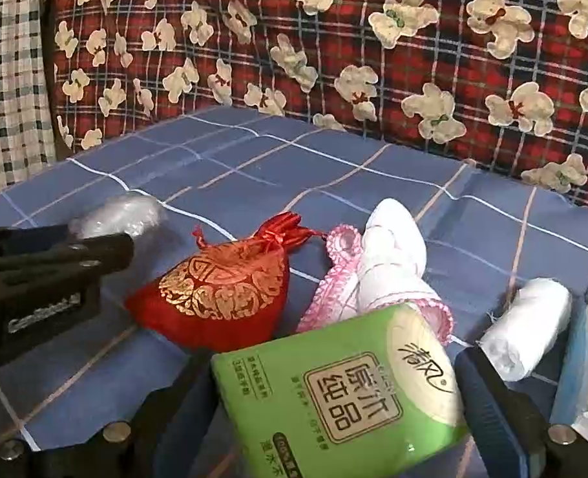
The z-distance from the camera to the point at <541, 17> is 28 cm.
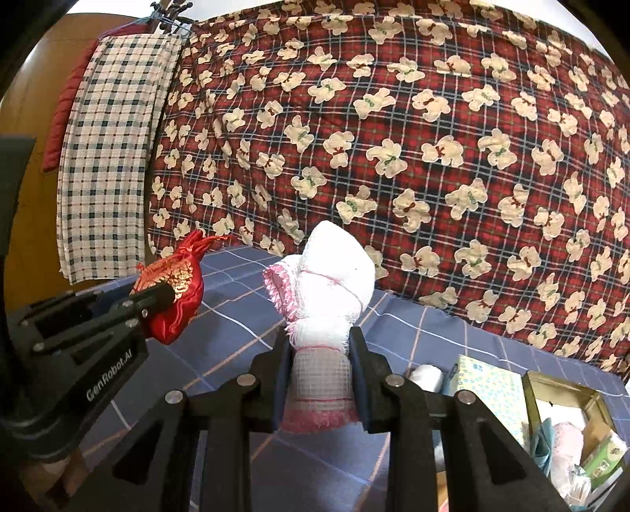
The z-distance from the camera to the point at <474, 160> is 31 cm.
